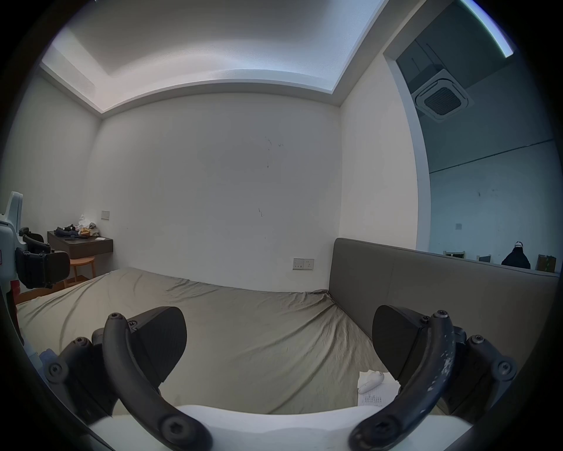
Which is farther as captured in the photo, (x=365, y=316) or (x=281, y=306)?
(x=281, y=306)

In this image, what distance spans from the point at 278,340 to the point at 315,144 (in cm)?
150.9

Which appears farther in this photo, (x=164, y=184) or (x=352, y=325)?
(x=164, y=184)

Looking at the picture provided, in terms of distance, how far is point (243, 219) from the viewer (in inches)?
52.22

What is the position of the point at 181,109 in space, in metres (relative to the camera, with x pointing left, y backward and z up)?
(1.056, -1.255, 1.225)

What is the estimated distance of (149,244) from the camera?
4.044 feet

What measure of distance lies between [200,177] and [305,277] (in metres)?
1.251

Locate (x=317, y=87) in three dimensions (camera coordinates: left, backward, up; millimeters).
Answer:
(-353, -1244, 1361)

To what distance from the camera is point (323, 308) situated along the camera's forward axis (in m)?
1.076

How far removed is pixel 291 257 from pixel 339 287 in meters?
0.458

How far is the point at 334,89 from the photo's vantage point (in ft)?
3.921

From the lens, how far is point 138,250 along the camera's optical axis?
1.217 m

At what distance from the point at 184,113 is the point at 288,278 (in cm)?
192.0

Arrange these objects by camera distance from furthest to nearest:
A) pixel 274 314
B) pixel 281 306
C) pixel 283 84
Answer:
1. pixel 283 84
2. pixel 281 306
3. pixel 274 314

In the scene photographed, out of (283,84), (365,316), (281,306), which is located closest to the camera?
(365,316)

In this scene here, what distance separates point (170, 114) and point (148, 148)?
43.0 cm

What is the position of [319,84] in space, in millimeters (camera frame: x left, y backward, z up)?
(-381, -1249, 1423)

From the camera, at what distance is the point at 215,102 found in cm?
129.5

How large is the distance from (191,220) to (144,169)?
780 mm

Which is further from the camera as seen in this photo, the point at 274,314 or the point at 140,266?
the point at 140,266

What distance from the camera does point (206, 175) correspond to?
4.250 feet

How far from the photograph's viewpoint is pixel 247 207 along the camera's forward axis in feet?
4.364

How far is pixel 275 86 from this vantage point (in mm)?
1236
